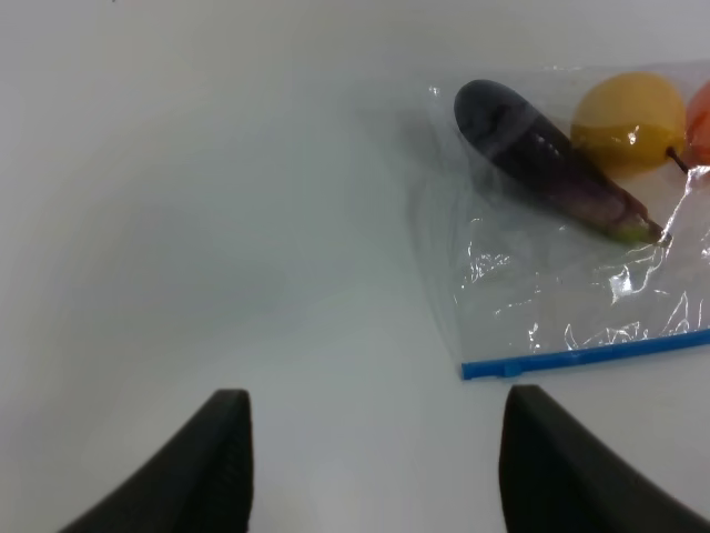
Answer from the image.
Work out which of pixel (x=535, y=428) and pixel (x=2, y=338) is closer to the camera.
pixel (x=535, y=428)
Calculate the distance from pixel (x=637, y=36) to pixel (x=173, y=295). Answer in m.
0.363
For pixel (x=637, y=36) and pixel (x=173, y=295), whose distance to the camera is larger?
pixel (x=637, y=36)
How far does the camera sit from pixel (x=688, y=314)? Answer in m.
0.370
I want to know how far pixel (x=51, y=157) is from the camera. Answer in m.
0.405
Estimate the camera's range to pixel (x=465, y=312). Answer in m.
0.361
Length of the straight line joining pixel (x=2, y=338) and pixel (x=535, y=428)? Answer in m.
0.313
